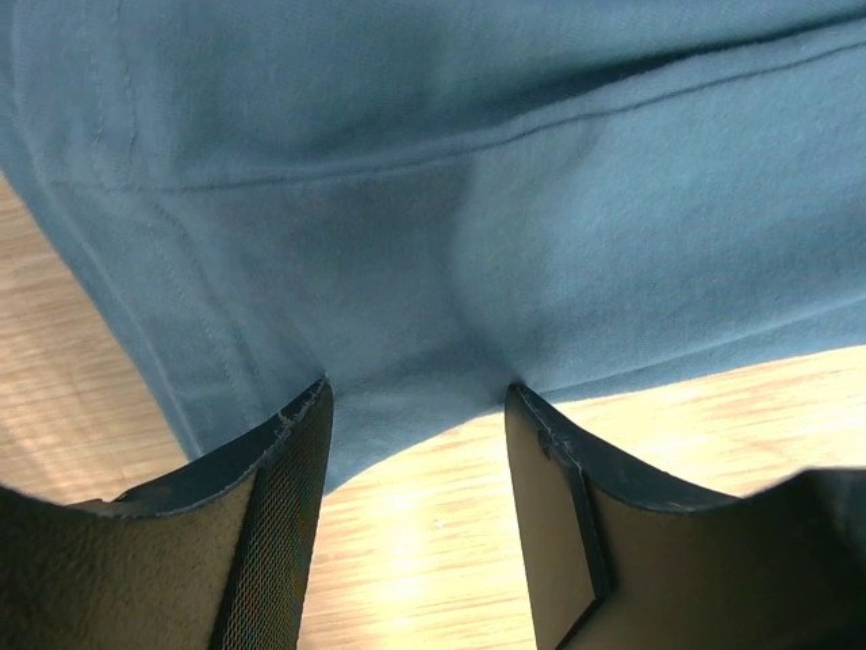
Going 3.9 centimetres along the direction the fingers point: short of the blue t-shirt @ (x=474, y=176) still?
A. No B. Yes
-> A.
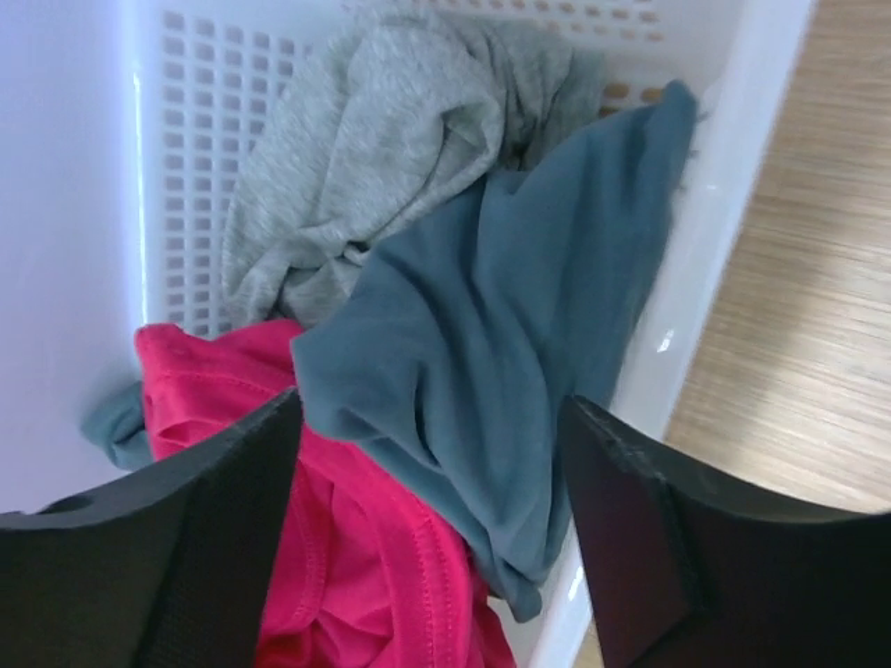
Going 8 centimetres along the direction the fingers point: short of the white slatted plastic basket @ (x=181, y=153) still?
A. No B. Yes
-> B.
